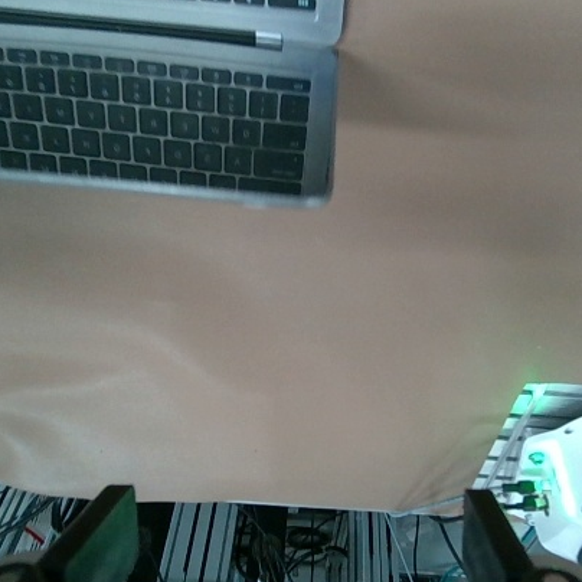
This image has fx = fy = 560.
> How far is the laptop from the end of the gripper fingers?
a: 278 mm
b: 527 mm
a
